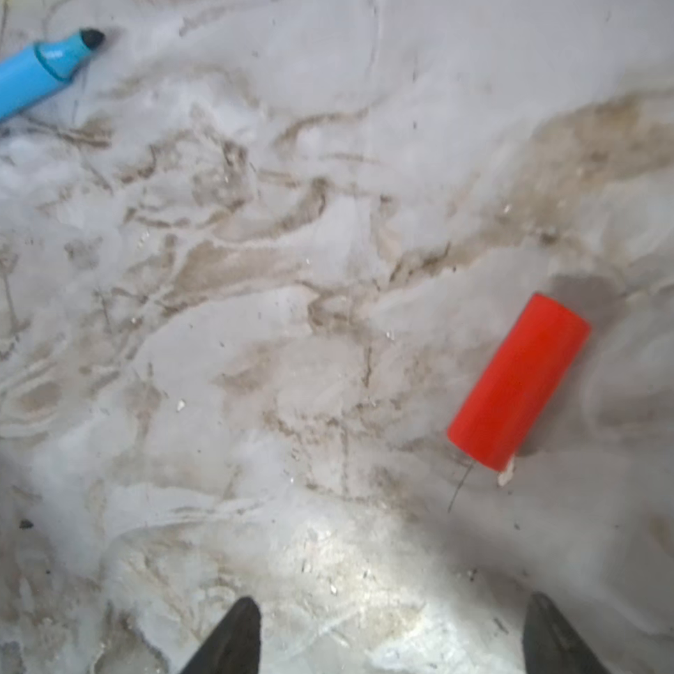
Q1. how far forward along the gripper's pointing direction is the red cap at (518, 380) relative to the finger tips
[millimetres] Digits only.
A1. 33

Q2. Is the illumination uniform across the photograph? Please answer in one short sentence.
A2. No, there is a bright glare near the bottom centre, while other areas are dimmer.

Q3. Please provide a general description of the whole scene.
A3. A pale, glossy surface covered in brown stains and small specks of debris is viewed from above. A red cylindrical object lies right of centre, and part of a blue marker is visible at the upper left. Two dark gripper tips appear at the bottom edge.

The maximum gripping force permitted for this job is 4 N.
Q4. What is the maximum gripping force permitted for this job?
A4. 4 N

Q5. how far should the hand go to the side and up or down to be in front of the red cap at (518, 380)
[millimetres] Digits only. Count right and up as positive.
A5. (+31, +33)

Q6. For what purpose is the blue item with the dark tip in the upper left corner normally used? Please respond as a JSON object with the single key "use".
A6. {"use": "writing or drawing"}

